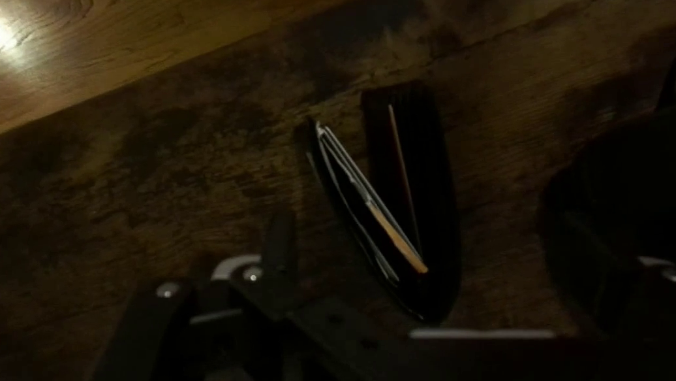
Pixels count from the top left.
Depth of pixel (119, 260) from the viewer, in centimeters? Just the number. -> 32.5
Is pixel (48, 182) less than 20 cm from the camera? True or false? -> False.
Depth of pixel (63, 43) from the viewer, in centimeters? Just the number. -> 106.9
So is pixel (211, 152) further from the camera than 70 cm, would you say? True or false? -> False.
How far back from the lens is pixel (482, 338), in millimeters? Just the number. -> 97
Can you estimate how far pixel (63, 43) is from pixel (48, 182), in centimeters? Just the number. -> 92.1
